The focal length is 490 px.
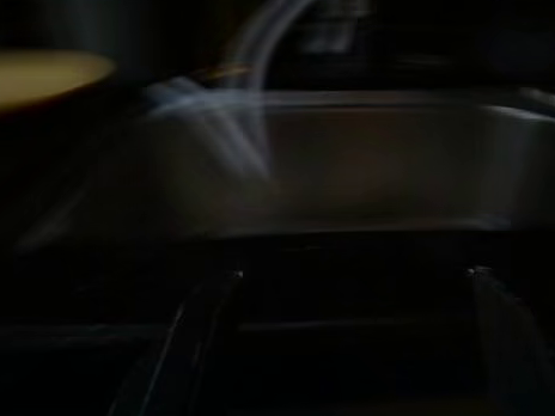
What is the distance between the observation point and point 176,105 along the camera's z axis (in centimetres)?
59.8

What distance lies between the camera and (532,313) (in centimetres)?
8.1

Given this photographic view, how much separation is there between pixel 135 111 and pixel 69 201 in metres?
0.21

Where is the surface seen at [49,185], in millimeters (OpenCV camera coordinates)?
(-161, -16, 357)

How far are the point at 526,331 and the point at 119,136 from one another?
469mm

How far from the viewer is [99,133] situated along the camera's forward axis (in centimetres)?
46.5

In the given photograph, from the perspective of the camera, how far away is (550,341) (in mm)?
75

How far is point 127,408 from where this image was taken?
7.0 centimetres

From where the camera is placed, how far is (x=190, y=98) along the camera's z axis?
60.6 centimetres

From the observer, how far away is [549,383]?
2.75 inches

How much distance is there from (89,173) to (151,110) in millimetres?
189

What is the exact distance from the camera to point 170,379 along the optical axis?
0.07 meters

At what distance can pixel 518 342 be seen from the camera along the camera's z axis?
0.08 m

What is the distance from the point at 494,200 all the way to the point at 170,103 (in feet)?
1.44

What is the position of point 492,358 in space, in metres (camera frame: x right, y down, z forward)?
(0.044, 0.031, 0.094)

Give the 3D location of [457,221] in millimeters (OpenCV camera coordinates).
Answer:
(254, 18, 655)

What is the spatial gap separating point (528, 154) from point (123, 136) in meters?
0.48
